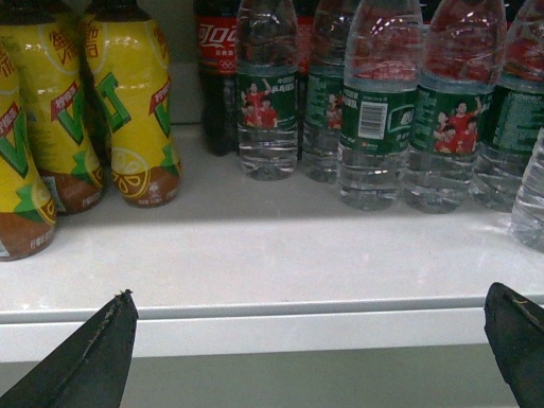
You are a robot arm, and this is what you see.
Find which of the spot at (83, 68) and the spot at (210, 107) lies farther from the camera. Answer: spot at (210, 107)
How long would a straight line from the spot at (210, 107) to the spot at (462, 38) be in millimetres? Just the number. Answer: 275
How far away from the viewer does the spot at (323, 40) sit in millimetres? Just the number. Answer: 402
